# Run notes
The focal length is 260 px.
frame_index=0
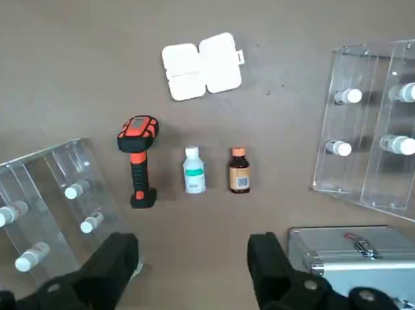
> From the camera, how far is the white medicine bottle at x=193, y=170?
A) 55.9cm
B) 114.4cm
A)
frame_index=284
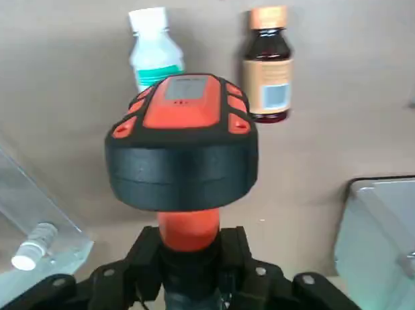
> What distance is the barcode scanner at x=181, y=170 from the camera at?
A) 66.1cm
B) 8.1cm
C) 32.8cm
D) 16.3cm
B)
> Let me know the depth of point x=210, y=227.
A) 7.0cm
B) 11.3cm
B)
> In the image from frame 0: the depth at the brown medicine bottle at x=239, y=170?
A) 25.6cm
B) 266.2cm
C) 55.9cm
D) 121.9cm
C)
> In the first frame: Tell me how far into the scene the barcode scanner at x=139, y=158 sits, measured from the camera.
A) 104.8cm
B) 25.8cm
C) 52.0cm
C)
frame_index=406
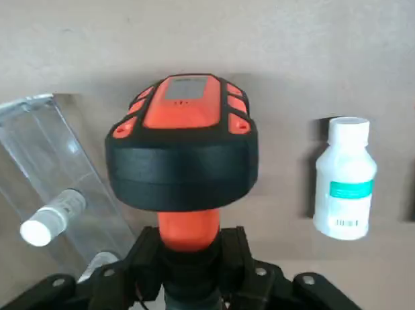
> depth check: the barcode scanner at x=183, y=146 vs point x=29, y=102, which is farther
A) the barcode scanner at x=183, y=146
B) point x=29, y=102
B)
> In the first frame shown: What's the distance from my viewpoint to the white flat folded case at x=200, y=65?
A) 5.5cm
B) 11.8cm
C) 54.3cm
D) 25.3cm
C)
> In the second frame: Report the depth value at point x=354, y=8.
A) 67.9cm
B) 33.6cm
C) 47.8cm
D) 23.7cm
D)
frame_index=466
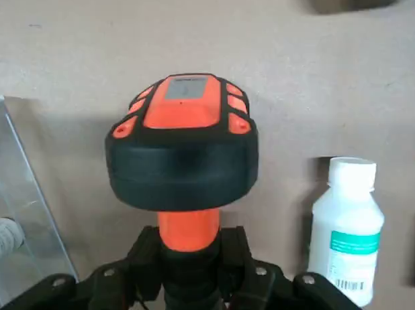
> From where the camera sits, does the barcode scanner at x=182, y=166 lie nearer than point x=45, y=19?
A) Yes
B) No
A)
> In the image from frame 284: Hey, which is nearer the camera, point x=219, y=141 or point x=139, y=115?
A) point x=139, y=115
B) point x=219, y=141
B)
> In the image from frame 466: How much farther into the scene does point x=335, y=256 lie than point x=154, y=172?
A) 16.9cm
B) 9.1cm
B)
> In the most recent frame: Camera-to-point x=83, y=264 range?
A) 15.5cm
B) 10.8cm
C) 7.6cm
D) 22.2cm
D)
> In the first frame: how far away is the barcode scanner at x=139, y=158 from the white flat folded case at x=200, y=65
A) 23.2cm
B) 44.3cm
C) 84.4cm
A)
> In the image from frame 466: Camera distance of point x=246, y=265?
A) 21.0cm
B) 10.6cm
B)
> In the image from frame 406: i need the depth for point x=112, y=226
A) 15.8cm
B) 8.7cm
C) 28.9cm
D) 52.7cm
C)
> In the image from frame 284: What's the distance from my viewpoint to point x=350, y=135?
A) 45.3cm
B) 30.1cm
B)
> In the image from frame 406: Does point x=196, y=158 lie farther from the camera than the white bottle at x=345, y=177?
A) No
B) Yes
A)
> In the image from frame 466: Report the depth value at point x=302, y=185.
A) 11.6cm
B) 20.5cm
B)
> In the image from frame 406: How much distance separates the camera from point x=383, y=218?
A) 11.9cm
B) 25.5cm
B)
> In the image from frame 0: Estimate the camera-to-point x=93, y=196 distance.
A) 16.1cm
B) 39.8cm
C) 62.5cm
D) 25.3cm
C)
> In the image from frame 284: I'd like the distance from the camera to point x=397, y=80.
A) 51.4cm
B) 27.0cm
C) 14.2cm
B)
